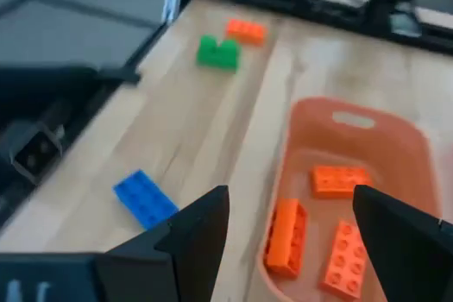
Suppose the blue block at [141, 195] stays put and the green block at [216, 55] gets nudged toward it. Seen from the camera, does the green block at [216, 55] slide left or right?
left

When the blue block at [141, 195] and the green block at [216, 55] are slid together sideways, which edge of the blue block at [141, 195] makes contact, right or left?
right

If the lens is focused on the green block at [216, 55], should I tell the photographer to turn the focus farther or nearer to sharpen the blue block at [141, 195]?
nearer

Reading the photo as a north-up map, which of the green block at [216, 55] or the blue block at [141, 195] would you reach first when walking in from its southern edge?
the blue block

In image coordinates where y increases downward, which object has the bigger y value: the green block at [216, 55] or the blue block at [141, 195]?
the blue block

